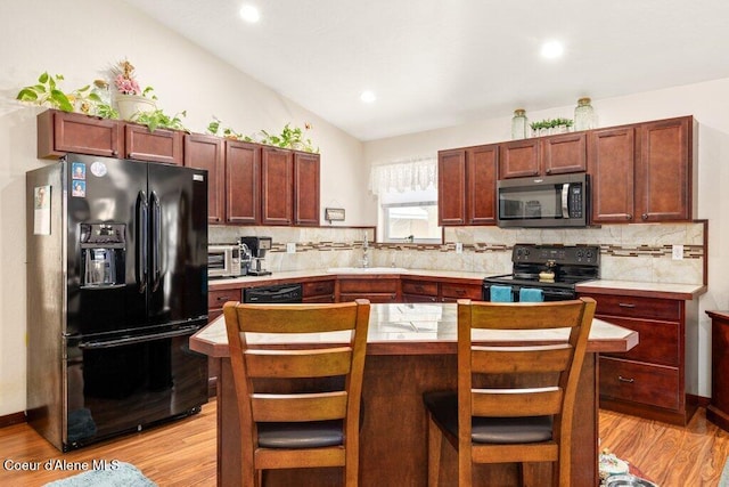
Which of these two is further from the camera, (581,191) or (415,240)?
(415,240)

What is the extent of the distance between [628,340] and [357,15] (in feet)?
9.37

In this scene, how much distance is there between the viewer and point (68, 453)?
2.78 meters

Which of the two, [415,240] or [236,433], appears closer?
[236,433]

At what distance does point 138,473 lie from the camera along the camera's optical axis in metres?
2.47

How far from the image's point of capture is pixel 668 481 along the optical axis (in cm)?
242

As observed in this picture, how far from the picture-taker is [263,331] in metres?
1.37

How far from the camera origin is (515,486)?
1814 millimetres

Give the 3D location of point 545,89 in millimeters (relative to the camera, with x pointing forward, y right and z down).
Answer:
(4020, 1578, -1344)

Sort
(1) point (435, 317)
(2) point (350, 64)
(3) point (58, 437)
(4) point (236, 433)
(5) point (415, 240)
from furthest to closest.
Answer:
(5) point (415, 240), (2) point (350, 64), (3) point (58, 437), (1) point (435, 317), (4) point (236, 433)

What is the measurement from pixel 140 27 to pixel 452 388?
3.78 meters

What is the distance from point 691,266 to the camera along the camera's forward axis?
3.59m

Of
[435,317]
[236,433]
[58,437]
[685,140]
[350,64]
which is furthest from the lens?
[350,64]

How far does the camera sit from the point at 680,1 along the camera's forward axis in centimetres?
280

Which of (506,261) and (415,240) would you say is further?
(415,240)

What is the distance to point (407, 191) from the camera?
5465 millimetres

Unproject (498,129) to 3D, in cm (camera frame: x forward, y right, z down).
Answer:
(465, 135, -115)

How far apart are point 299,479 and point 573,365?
1.09 m

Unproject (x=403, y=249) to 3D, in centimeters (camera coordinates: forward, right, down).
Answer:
(551, 47, 7)

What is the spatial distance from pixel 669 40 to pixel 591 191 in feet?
3.84

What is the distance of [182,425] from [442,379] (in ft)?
7.24

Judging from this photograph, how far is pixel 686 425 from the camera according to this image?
316cm

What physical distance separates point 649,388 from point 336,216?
3.45 meters
